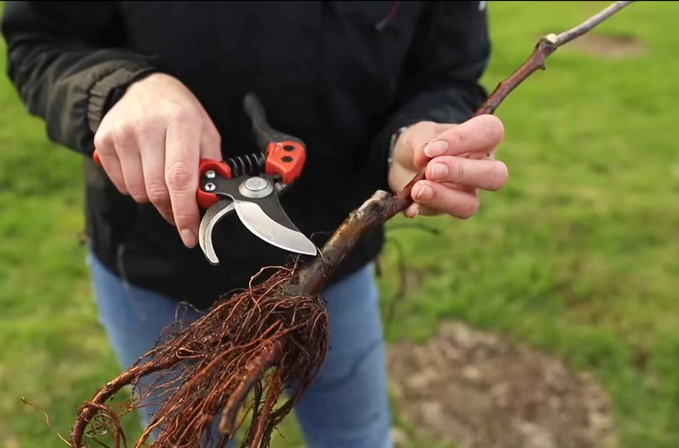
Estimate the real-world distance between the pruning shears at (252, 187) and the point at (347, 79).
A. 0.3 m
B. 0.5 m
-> A
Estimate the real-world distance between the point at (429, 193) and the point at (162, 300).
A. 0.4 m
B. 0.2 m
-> A
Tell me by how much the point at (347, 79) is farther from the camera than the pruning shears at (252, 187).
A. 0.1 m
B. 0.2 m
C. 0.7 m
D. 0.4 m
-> B
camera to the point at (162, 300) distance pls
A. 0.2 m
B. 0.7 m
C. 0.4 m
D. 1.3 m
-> D
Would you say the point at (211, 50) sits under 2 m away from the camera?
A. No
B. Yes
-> B
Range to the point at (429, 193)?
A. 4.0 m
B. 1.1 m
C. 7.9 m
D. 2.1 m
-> B
